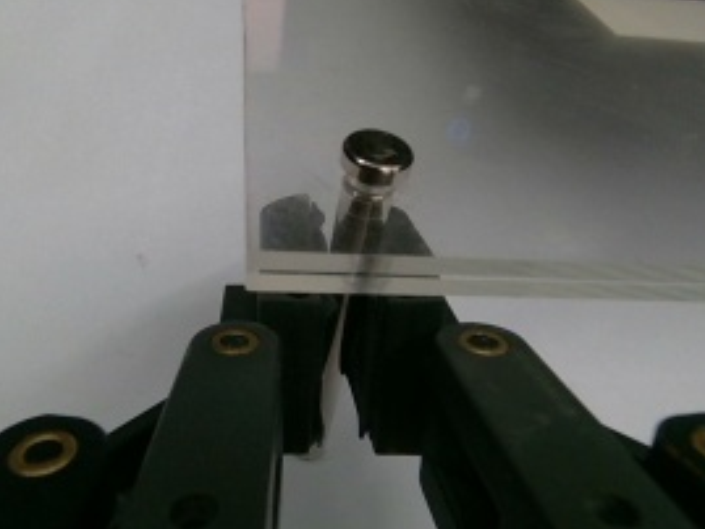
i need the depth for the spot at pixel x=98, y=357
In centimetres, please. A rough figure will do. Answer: About 11 centimetres from the camera.
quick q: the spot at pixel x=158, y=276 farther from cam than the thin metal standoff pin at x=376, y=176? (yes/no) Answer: Yes
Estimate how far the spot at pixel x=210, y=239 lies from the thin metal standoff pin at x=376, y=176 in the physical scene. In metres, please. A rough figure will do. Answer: Around 0.06 metres, point to point.
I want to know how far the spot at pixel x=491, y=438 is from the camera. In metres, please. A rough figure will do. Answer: 0.06 metres, roughly.
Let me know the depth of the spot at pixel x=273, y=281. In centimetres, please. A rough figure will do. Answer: It's 8 centimetres away.
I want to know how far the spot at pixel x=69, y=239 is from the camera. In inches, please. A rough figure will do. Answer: Looks like 5 inches.
